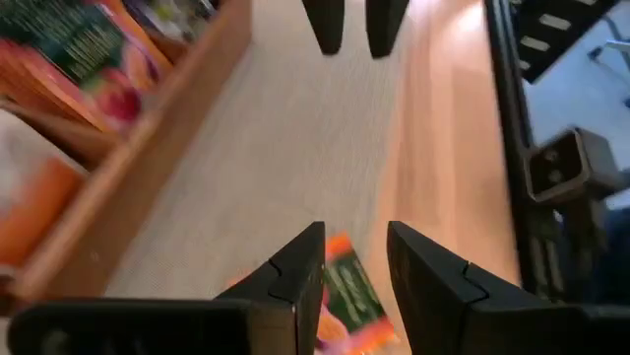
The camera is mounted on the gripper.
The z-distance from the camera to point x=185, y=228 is 20.0 centimetres.
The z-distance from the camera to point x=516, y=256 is 23.5 centimetres.
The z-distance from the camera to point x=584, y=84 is 169.1 centimetres.
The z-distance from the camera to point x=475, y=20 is 36.9 centimetres.
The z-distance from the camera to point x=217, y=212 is 20.9 centimetres.
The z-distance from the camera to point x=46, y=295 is 12.7 centimetres.
